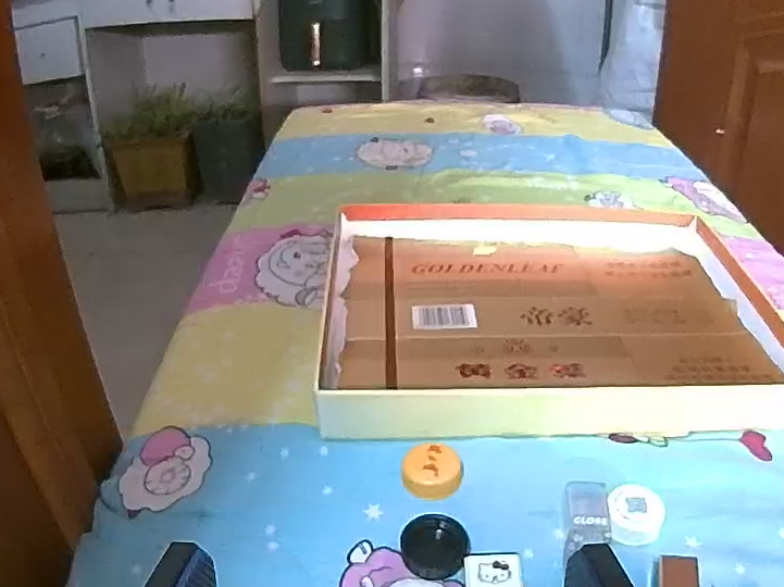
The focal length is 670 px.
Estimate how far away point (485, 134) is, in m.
0.764
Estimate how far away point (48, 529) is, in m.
0.291
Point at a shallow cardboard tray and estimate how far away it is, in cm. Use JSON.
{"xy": [565, 410], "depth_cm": 34.6}
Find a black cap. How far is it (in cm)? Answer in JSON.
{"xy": [435, 546], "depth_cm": 29.3}
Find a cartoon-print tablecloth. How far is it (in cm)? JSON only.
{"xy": [234, 397], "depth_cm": 38.5}
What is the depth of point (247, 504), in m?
0.320
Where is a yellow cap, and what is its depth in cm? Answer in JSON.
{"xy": [432, 470], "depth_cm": 32.6}
